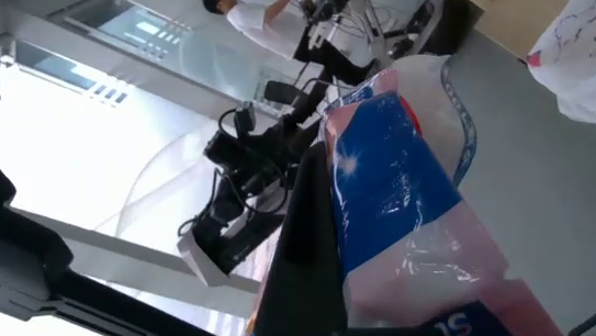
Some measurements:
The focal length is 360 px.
what depth is point column 563, row 220 at
Give it in cm.
Answer:
116 centimeters
Of point column 547, row 254 and point column 238, row 208, which one is farther from the camera?
Answer:
point column 547, row 254
Which one is more in the foreground, point column 569, row 191 or point column 64, row 283?
Answer:
point column 64, row 283
Give me the range from the camera to point column 585, row 245. Give it in cm.
Answer:
107 centimeters
Depth of point column 158, row 283 from the viewer, in cm?
Answer:
168 centimeters
